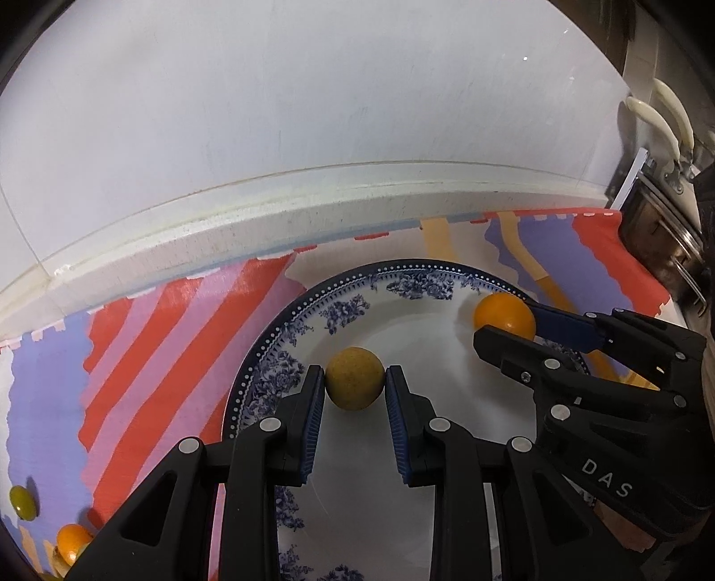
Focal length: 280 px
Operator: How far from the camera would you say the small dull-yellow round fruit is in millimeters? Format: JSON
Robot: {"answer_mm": 111}
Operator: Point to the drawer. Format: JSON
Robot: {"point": null}
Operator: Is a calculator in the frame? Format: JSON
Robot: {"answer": false}
